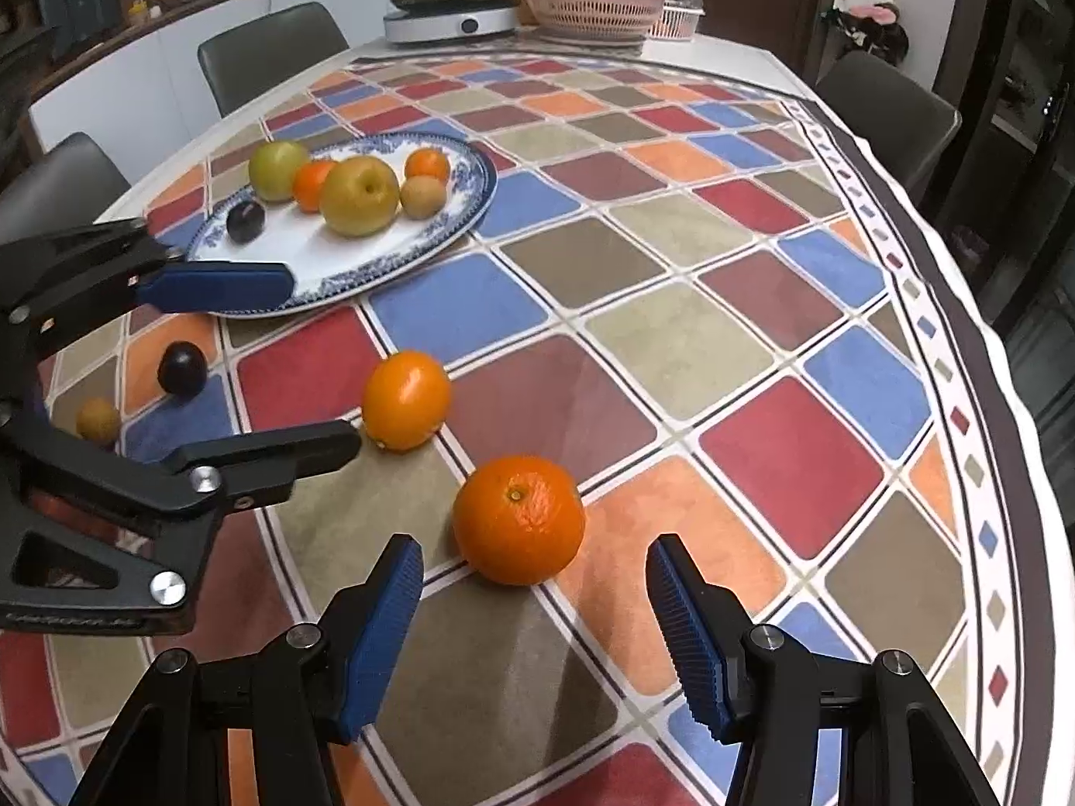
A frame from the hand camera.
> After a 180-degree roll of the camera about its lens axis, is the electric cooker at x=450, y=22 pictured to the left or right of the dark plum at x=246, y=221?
left
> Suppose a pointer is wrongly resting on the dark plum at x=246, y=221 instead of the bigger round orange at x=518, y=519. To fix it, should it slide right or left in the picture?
right
